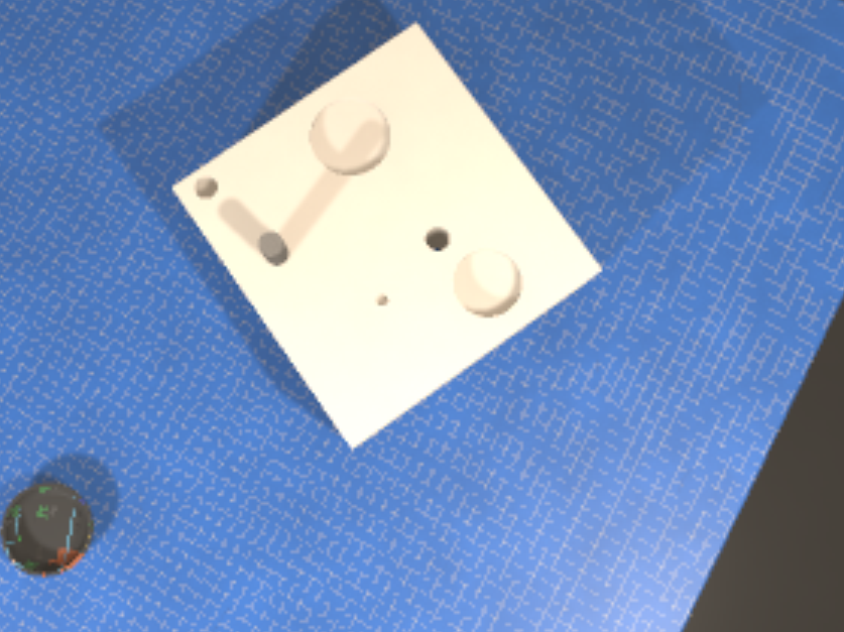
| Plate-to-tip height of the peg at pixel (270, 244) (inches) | 1.3 inches |
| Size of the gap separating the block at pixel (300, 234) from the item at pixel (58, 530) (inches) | 6.8 inches |
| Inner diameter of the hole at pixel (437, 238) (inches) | 0.6 inches |
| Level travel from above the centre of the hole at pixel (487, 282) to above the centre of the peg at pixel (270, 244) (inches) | 5.4 inches |
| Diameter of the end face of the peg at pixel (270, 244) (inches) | 0.6 inches |
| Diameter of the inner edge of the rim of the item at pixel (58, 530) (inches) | 2.3 inches |
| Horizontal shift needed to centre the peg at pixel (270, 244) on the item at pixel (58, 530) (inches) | 9.5 inches |
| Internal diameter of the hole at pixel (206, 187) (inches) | 0.6 inches |
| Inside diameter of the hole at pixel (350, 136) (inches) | 2.1 inches |
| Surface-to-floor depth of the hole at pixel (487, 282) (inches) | 0.3 inches |
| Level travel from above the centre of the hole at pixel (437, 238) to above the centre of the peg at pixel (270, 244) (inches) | 4.1 inches |
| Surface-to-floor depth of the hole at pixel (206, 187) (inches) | 0.3 inches |
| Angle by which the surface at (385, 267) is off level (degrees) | 0 degrees |
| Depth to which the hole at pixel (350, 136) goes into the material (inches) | 0.2 inches |
